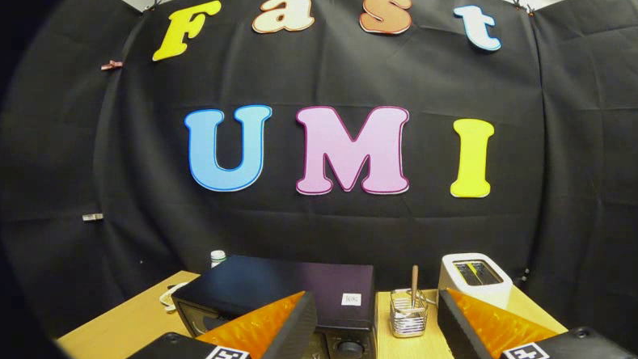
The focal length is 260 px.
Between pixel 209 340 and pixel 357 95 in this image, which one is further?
pixel 357 95

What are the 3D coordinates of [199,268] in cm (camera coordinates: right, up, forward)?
(-47.7, -37.5, 88.7)

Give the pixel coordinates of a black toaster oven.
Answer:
[285, 290]

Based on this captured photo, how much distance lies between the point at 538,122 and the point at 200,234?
1.39m

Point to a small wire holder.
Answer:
(408, 313)

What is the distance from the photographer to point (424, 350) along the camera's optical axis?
394 millimetres

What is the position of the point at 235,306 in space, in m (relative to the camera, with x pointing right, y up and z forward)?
(-0.136, -0.210, 0.341)

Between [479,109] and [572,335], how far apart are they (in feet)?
3.11

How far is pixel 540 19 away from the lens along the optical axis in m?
0.66

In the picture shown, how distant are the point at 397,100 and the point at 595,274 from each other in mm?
1037

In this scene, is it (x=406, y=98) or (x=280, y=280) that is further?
(x=406, y=98)

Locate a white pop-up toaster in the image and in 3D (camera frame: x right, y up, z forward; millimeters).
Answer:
(474, 278), at (300, -233, 429)

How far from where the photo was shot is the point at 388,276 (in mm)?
823

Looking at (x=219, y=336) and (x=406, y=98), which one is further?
(x=406, y=98)

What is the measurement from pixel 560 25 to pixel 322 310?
4.639 feet

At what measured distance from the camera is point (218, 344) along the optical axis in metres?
0.08

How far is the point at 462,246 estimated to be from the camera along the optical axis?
799 millimetres

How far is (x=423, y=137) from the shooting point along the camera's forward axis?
31.68 inches

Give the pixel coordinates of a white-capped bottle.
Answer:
(217, 258)

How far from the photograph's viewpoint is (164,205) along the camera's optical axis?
87.3 centimetres

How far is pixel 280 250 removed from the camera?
2.819 ft
